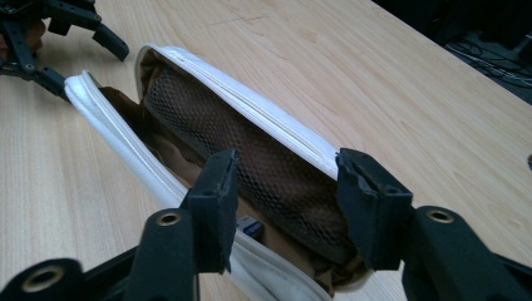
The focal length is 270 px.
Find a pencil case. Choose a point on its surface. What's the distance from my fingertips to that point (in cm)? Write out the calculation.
Where the fingertips would meet: at (286, 171), depth ≈ 11.2 cm
Pencil case: at (198, 116), depth ≈ 19.1 cm
Forward = object depth - fingertip depth = 19.1 - 11.2 = 7.9 cm
Right of the fingertips ≈ -5.5 cm
Down from the fingertips ≈ -3.3 cm
Straight-line distance = sqrt(forward^2 + right^2 + down^2) = sqrt(7.9^2 + (-5.5)^2 + (-3.3)^2) = 10.2 cm
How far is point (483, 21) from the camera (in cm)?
167.3
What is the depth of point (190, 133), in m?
0.203
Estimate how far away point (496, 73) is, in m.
1.527
